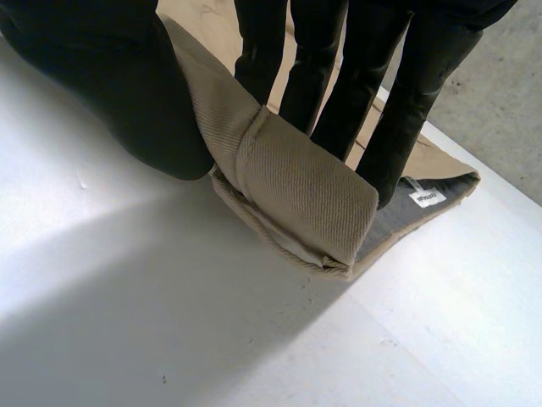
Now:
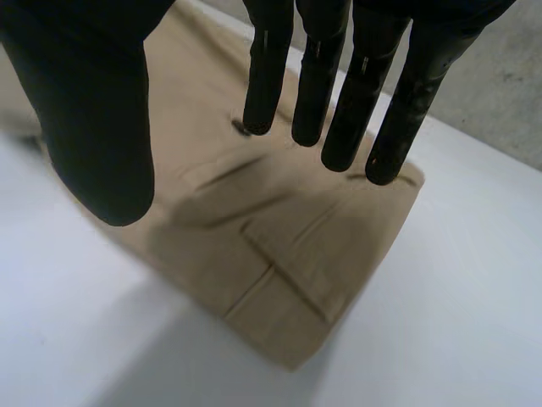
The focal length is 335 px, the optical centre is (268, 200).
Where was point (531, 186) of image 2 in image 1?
out of view
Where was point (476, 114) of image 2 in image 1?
[537, 174]
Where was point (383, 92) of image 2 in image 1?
[442, 133]
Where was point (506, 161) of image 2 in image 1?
out of view
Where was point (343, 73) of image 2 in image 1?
hidden
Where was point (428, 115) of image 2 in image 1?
[484, 165]
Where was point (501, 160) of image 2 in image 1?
out of view
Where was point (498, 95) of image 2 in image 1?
out of view
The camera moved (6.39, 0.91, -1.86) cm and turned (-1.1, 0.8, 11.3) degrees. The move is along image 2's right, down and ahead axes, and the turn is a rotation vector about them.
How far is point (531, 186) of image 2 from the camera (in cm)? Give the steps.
In image 1: out of view, so can't triangulate
Depth ≈ 53.4 cm
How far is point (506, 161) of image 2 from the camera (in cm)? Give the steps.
In image 1: out of view, so can't triangulate
Depth ≈ 56.9 cm
